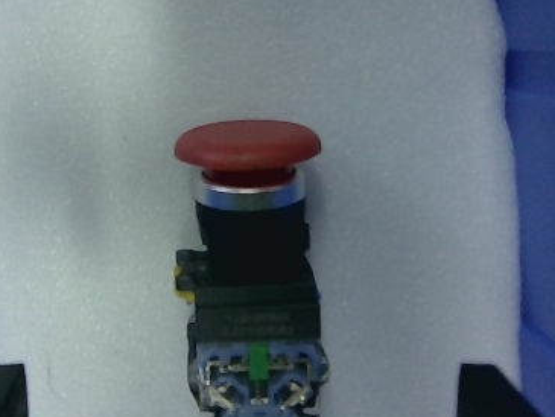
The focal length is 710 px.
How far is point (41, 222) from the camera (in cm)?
21.0
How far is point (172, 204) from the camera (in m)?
0.209
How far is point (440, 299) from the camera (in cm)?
21.3
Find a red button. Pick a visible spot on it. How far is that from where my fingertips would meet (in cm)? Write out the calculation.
Where the fingertips would meet: at (248, 377), depth ≈ 16.0 cm
Red button: at (239, 152), depth ≈ 17.2 cm
Ahead = object depth − fingertip depth = 17.2 − 16.0 = 1.2 cm
Right of the fingertips ≈ -0.1 cm
Down from the fingertips ≈ -5.1 cm
Total distance = √(ahead² + right² + down²) = √(1.2² + (-0.1)² + (-5.1)²) = 5.2 cm
